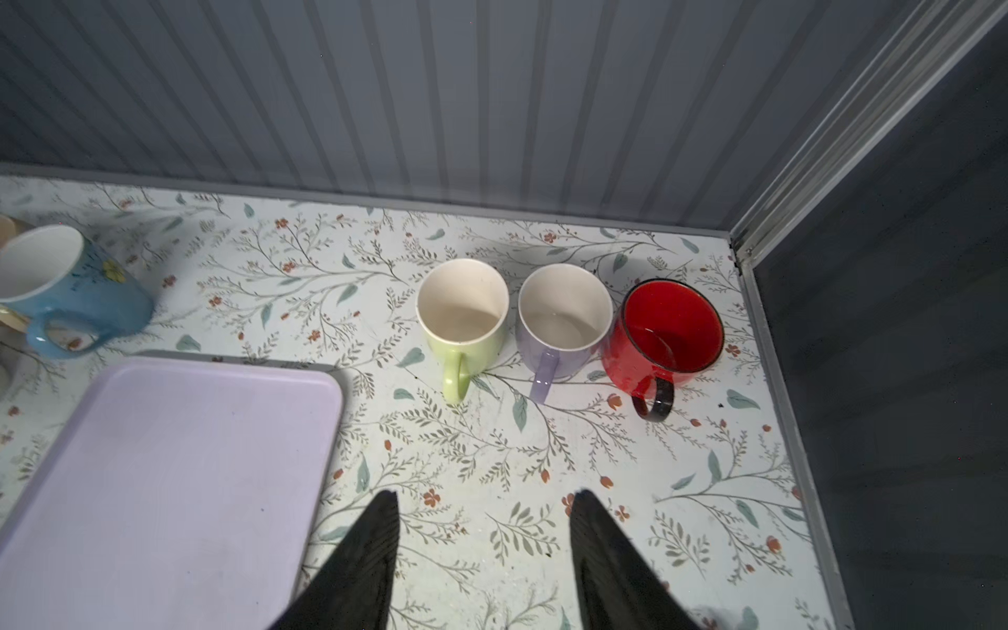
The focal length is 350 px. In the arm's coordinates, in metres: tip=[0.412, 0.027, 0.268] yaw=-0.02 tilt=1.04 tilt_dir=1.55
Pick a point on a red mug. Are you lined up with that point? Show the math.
Red mug: at (667, 339)
Where the gripper would land if it went straight down: (480, 538)
Error right in the image ≈ 0.203 m
Error up in the image ≈ 0.169 m
Image right, in the arm's axes = (cos(yaw), sin(yaw)) = (cos(-0.02), sin(-0.02)) = (1.000, -0.020)
Image up, in the arm's axes = (-sin(yaw), cos(yaw)) = (0.020, 1.000)
Move = error right × image right + error up × image up = 0.203 × (1.000, -0.020) + 0.169 × (0.020, 1.000) = (0.206, 0.165) m
Goal = tip + move = (0.412, 0.027) + (0.206, 0.165) = (0.618, 0.192) m
Distance to move = √(0.206² + 0.165²) = 0.264 m
Lined up (within 0.02 m)? 0.264 ≥ 0.02, so no
